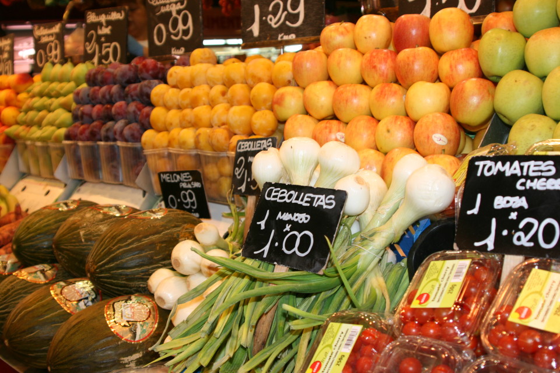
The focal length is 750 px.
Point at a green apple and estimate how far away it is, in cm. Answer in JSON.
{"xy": [518, 96], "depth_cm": 112.1}
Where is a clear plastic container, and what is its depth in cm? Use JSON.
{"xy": [450, 296], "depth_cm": 84.0}
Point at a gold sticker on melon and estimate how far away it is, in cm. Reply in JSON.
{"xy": [132, 317], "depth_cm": 126.0}
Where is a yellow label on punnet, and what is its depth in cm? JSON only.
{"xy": [441, 284], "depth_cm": 85.9}
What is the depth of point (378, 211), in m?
1.047
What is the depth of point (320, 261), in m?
0.975
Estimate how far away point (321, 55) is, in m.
1.474
